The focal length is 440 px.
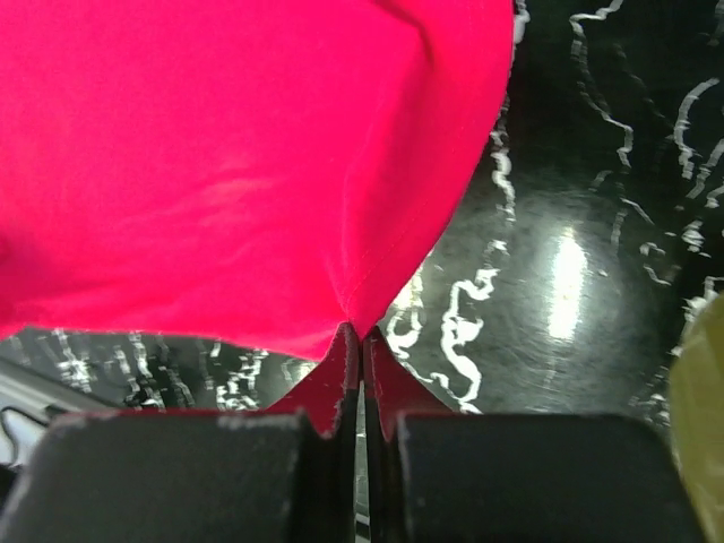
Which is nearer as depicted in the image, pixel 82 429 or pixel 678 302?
pixel 82 429

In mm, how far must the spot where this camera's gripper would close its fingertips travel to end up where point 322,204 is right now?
123

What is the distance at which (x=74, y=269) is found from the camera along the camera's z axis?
325 mm

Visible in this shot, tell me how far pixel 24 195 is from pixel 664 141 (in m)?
0.40

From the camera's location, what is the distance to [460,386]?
0.966 feet

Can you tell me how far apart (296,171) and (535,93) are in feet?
0.43

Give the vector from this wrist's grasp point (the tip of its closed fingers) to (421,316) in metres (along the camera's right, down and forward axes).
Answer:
(0.037, 0.006, 0.137)

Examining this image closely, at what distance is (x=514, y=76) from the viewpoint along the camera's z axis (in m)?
0.21

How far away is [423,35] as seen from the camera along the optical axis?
0.21 m

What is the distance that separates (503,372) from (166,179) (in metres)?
0.25

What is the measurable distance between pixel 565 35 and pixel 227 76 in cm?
17.4

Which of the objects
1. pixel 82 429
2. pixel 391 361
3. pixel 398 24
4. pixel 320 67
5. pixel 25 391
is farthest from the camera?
pixel 25 391

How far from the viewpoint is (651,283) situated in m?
0.22

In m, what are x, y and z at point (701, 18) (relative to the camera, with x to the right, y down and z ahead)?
(0.133, -0.102, 0.174)

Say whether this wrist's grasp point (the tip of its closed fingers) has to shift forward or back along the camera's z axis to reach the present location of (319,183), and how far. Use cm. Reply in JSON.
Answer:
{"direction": "forward", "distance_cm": 10.3}

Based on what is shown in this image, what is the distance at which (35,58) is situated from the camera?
27.8 cm

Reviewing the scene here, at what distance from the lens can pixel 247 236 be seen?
27.9 centimetres

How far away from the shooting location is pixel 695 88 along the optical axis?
0.18m

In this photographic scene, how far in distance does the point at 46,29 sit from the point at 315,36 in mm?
178

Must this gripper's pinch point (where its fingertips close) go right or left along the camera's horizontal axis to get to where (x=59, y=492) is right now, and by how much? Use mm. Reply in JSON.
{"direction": "left", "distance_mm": 19}

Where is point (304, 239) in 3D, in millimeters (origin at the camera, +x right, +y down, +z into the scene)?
(-37, -22, 265)

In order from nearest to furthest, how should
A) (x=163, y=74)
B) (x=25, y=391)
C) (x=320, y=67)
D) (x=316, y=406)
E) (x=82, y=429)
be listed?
(x=82, y=429)
(x=316, y=406)
(x=320, y=67)
(x=163, y=74)
(x=25, y=391)

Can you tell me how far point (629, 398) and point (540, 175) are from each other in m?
0.14

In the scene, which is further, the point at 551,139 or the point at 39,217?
the point at 39,217

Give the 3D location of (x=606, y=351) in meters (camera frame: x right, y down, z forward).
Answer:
(0.132, 0.041, 0.242)

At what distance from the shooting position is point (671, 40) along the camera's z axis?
7.11 inches

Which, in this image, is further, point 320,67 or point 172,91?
point 172,91
